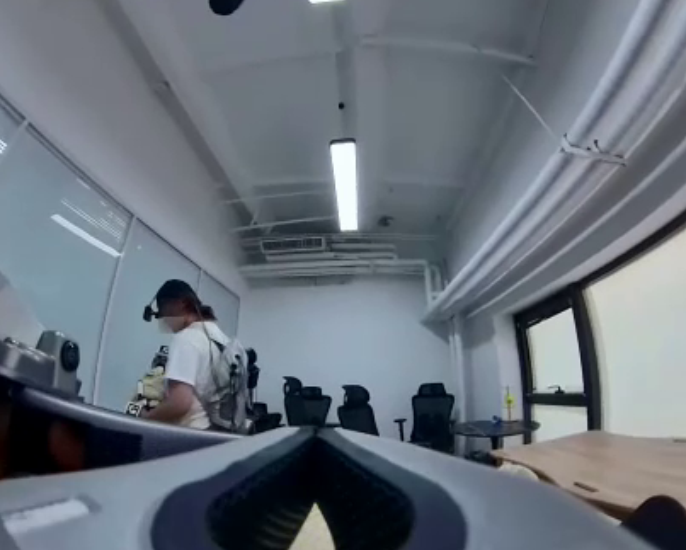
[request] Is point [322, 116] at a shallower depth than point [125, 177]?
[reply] no
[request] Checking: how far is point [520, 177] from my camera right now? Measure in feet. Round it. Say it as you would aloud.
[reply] seven feet
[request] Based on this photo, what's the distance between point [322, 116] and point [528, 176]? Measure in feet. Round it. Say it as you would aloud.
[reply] six feet
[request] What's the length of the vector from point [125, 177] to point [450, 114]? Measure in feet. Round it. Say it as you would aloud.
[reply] ten feet
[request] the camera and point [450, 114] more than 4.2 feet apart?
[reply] yes
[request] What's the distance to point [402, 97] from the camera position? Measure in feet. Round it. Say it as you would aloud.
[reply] seven feet
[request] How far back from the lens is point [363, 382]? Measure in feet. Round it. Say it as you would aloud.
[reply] eleven feet
